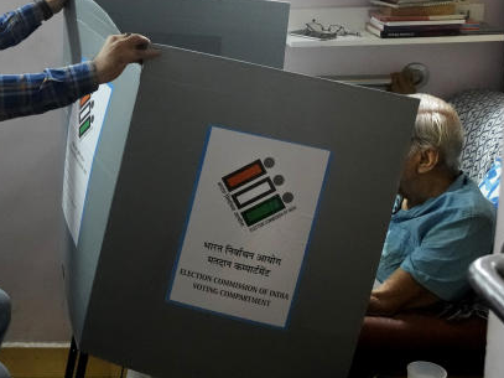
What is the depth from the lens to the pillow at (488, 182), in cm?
231.4
